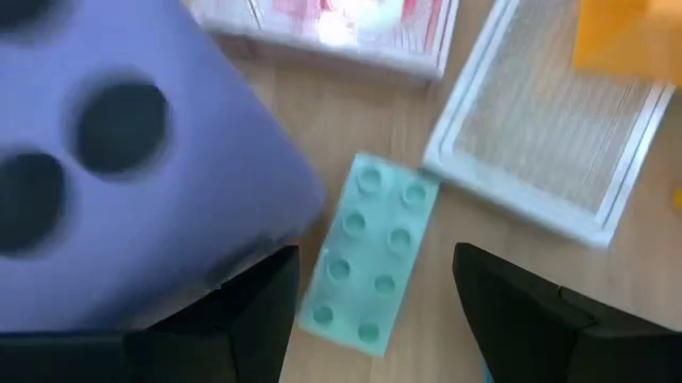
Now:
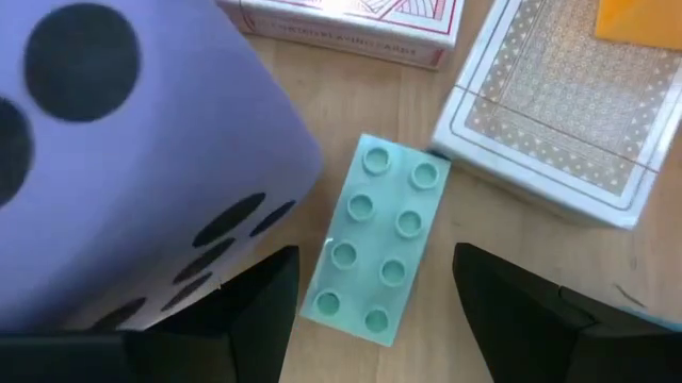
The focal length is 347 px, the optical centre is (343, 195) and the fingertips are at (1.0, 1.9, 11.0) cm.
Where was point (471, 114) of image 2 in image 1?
[459, 138]
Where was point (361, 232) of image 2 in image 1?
[355, 248]
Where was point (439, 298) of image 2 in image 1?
[428, 309]
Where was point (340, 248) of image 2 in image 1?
[335, 264]
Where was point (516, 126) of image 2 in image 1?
[500, 149]
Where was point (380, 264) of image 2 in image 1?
[373, 278]
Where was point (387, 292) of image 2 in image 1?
[379, 304]
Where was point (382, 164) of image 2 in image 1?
[375, 184]
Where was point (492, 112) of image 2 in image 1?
[478, 137]
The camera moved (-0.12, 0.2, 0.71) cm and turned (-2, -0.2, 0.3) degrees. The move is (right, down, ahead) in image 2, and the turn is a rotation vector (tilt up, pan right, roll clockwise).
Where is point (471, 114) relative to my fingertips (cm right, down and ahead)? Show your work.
Match in image 1: (459, 138)
Lens distortion: small
Without the rotation = (459, 138) rotated by (2, 0.2, -0.3) degrees = (461, 125)
Parallax in y = 125 - 114 = 11 px
Pixels from centre = 125 - 195 = -70 px
Depth = (focal length * move down - pixels from centre * move ahead) / parallax = (347 * 0.2 - (-70) * 0.71) / 11 = (69.4 - (-49.7)) / 11 = 119.1 / 11 = 10.8 cm
Right of the camera = (x - centre x) * depth / focal length = (471 - 343) * 10.8 / 347 = 4.0 cm
Down from the camera = (y - centre y) * depth / focal length = (114 - 195) * 10.8 / 347 = -2.5 cm
From the fingertips = (right, down, depth) - fingertips = (4.0, -2.5, 10.8) - (1.0, 1.9, 11.0) = (3.0, -4.4, -0.2) cm
Is that point where the fingertips would close? no
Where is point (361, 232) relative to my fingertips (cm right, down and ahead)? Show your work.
Match in image 1: (355, 248)
Lens distortion: small
Without the rotation = (355, 248) rotated by (2, 0.2, -0.3) degrees = (356, 236)
Parallax in x = 356 - 361 = -5 px, too small to triangulate
Depth: about 10.9 cm
Right of the camera = (x - centre x) * depth / focal length = (361 - 343) * 10.9 / 347 = 0.6 cm
Down from the camera = (y - centre y) * depth / focal length = (232 - 195) * 10.9 / 347 = 1.2 cm
From the fingertips = (right, down, depth) - fingertips = (0.6, 1.2, 10.9) - (1.0, 1.9, 11.0) = (-0.4, -0.7, -0.1) cm
Is that point where the fingertips would close? yes
